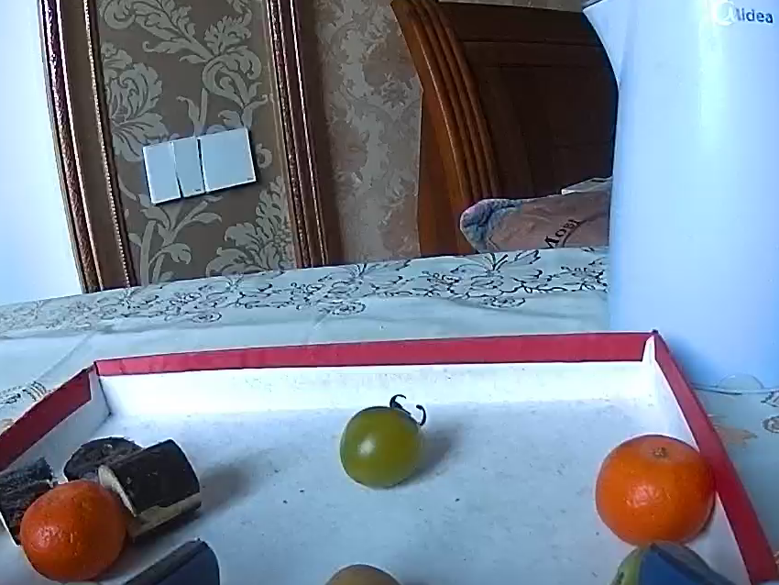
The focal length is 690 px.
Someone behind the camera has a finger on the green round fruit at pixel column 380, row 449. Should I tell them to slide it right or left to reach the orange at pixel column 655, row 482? right
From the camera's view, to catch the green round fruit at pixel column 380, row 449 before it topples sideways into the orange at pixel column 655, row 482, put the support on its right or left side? right
